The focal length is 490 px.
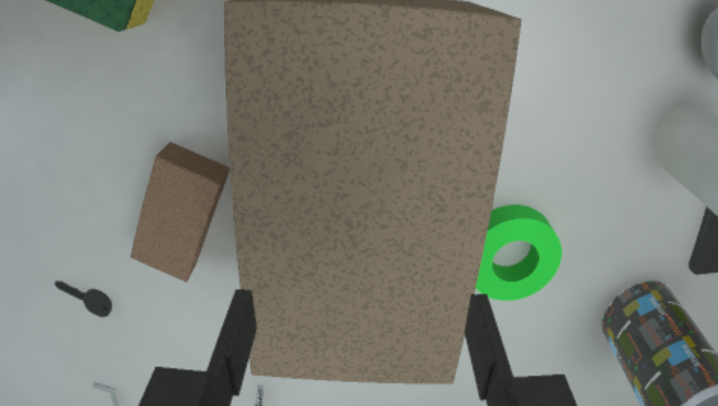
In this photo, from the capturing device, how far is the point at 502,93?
0.578ft

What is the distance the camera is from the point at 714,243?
31.0 centimetres

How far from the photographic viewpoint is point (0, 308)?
1.196ft

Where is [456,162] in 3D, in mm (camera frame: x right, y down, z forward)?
(38, -16, 190)

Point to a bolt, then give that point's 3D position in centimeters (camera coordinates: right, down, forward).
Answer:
(259,399), at (-8.5, 16.6, 38.9)

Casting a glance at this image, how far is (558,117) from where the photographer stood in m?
0.281

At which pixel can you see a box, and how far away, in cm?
(364, 176), 19.3 cm

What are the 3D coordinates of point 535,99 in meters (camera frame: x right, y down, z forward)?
(0.105, -0.063, 0.276)

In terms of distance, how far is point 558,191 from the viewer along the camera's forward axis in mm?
303

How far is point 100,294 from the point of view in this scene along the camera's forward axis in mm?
346

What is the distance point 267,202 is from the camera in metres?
0.199

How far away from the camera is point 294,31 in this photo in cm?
16.8

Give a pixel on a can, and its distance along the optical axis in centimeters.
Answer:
(670, 365), 26.0 centimeters
